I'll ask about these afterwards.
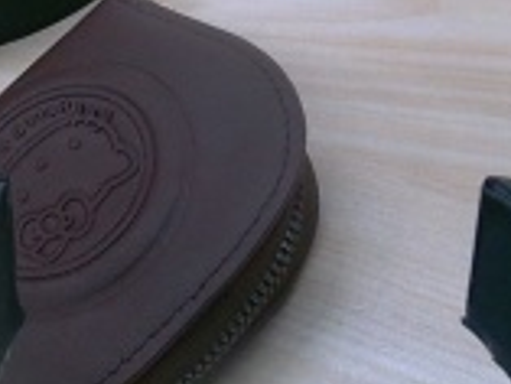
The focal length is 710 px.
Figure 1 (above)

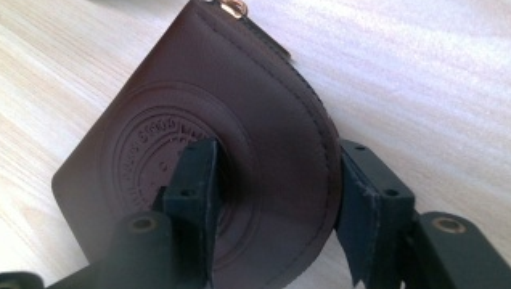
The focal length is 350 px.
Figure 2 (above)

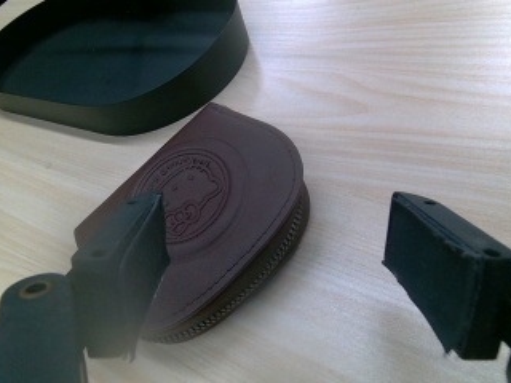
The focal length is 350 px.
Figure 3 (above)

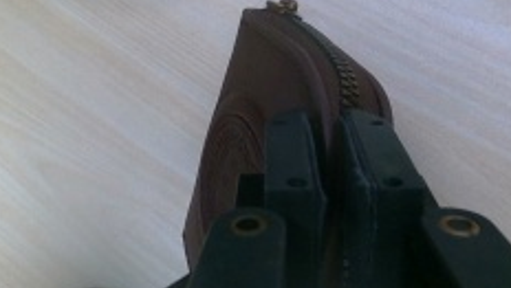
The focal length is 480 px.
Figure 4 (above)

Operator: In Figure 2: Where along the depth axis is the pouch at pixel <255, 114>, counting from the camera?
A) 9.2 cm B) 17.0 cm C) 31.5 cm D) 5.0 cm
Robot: A) 9.2 cm
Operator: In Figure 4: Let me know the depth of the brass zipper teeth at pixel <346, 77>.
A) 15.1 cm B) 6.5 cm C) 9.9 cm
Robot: A) 15.1 cm
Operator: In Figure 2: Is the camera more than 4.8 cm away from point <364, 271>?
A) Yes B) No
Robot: A) Yes
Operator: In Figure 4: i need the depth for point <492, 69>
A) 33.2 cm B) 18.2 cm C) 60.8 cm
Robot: B) 18.2 cm
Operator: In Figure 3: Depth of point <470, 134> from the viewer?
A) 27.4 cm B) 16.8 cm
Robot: B) 16.8 cm
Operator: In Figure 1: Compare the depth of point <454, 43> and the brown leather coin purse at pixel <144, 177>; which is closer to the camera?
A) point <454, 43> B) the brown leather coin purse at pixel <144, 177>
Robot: B) the brown leather coin purse at pixel <144, 177>
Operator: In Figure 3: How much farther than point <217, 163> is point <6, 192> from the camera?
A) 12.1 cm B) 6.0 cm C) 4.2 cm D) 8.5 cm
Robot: D) 8.5 cm
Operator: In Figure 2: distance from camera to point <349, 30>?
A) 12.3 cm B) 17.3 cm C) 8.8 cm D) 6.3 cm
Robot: A) 12.3 cm
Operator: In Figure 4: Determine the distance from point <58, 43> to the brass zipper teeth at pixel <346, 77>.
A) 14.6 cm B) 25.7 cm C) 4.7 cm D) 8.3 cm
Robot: A) 14.6 cm
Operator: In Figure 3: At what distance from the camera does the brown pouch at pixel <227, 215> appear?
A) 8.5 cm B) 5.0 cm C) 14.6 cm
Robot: C) 14.6 cm
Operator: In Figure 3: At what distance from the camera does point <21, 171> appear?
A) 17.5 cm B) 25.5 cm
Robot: B) 25.5 cm
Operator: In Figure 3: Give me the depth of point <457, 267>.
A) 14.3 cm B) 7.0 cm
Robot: B) 7.0 cm
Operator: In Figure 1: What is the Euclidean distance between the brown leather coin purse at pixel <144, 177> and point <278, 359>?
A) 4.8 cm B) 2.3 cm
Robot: A) 4.8 cm
